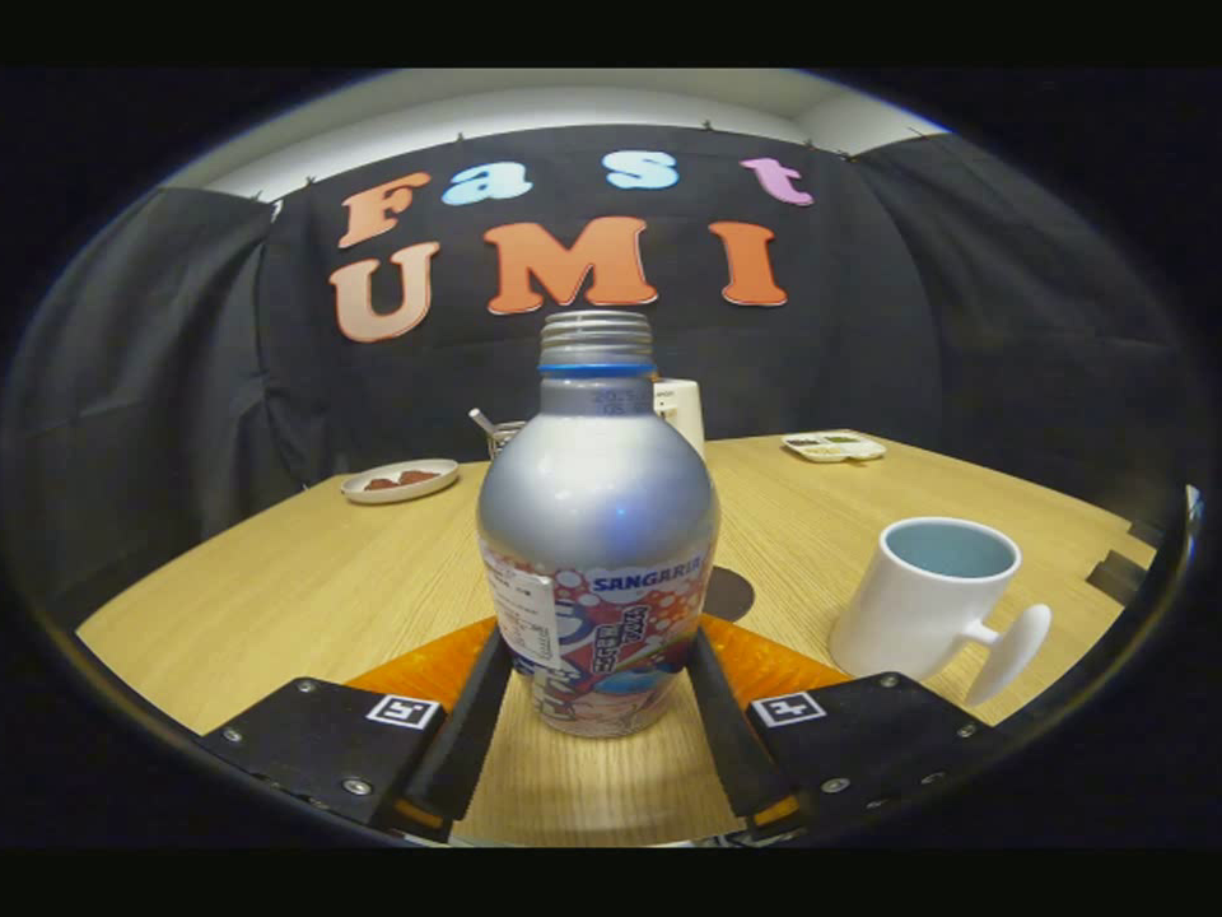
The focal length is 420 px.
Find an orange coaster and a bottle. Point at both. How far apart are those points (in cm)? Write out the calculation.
Orange coaster: pixel (779, 662), depth ≈ 9.5 cm
Bottle: pixel (597, 535), depth ≈ 8.6 cm
Offset in the image plane ≈ 6.9 cm
Depth offset = 9.5 - 8.6 = 0.9 cm
Total distance = sqrt(offset in the image plane^2 + depth offset^2) = sqrt(6.9^2 + 0.9^2) = 7.0 cm
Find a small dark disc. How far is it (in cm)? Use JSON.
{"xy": [731, 594], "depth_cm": 23.7}
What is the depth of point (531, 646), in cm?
10.6
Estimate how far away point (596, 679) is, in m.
0.105
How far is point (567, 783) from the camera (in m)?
0.112
